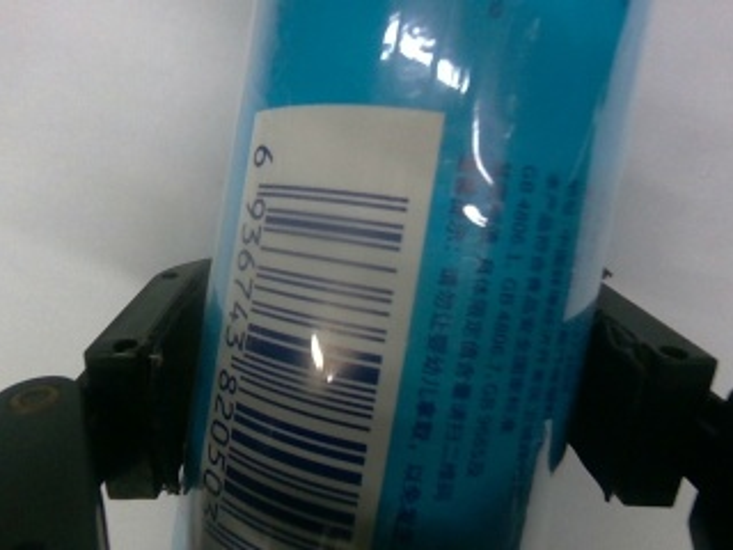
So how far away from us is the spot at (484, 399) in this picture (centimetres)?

5.9 centimetres.

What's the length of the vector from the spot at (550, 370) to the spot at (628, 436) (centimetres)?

2.0 centimetres.

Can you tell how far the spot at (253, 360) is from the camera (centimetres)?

6.1 centimetres.

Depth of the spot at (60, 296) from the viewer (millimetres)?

112 millimetres.

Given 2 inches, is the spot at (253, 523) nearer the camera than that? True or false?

False.

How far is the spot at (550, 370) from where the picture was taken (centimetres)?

6.3 centimetres.

